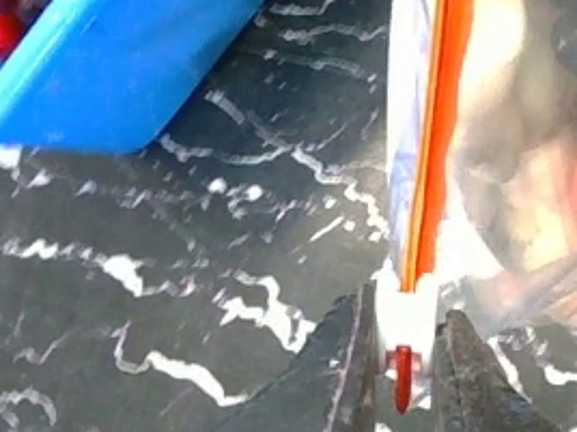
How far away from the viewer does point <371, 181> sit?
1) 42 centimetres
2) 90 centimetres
1
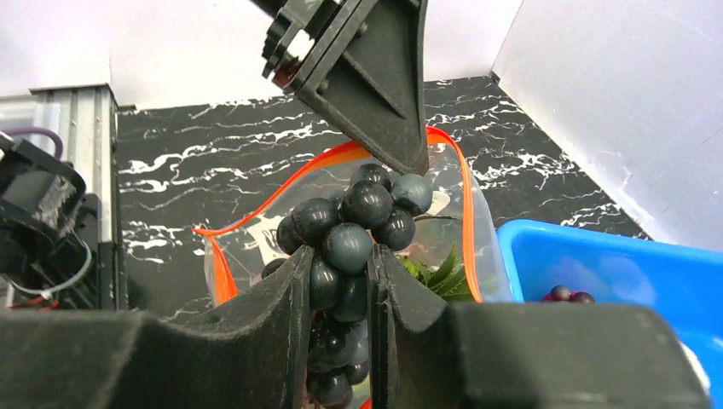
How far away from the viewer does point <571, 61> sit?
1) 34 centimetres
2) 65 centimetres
2
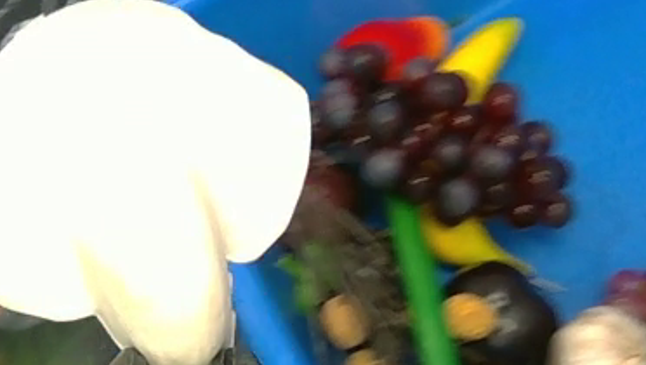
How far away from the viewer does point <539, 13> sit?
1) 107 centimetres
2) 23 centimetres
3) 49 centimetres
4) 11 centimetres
3
